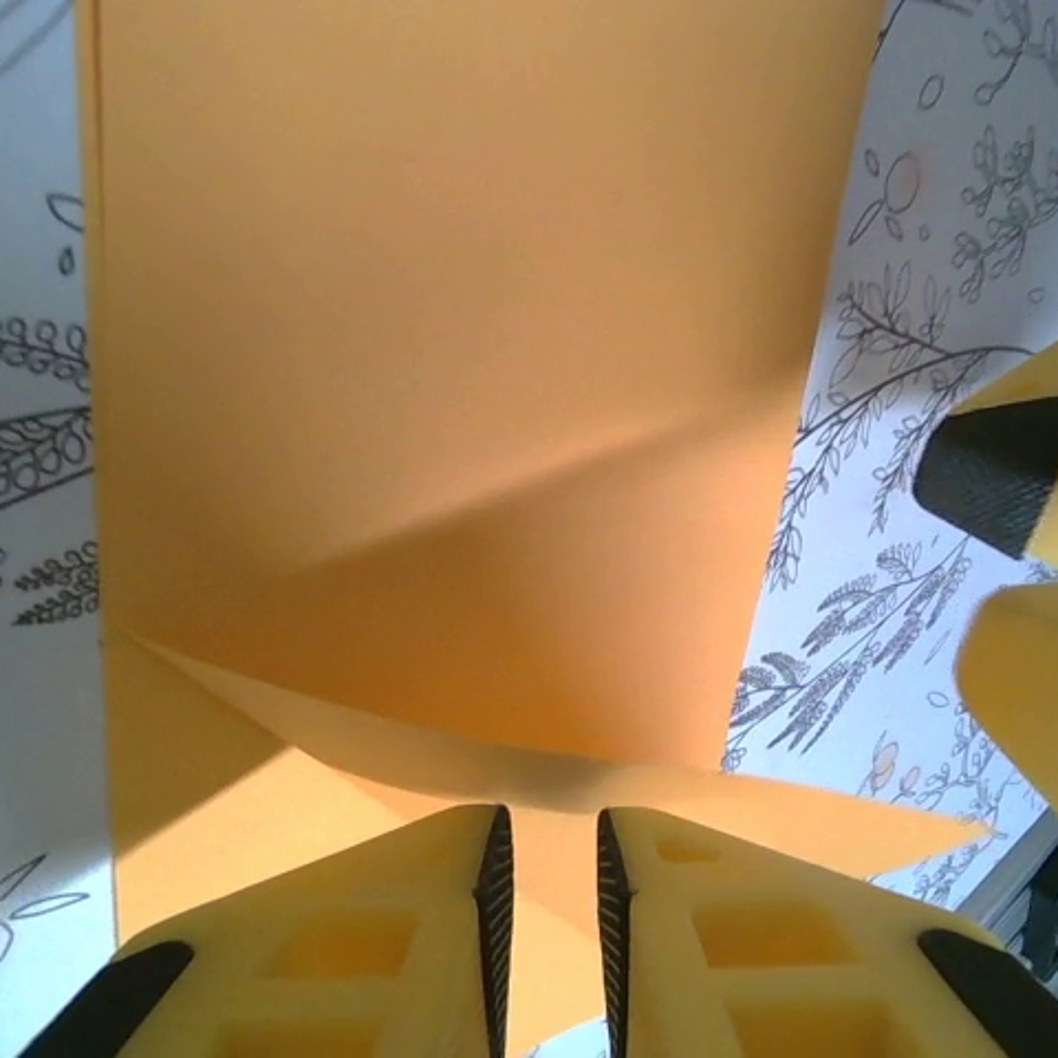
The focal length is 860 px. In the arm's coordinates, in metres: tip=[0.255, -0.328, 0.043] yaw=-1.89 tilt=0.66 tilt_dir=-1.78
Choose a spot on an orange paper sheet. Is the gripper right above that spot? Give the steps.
Orange paper sheet: at (459, 274)
Spot straight below the gripper: (427, 729)
Error right in the image ≈ 0.008 m
Error up in the image ≈ 0.058 m
Image right, in the arm's axes = (cos(yaw), sin(yaw)) = (cos(-1.89), sin(-1.89)) = (-0.314, -0.949)
Image up, in the arm's axes = (-sin(yaw), cos(yaw)) = (0.949, -0.314)
Move = error right * image right + error up * image up = 0.008 * (-0.314, -0.949) + 0.058 * (0.949, -0.314) = (0.053, -0.026) m
Target = tip + move = (0.255, -0.328) + (0.053, -0.026) = (0.308, -0.354) m
Length of the move = sqrt(0.053^2 + (-0.026)^2) = 0.059 m
Lined up (within 0.02 m)? 0.059 >= 0.02, so no
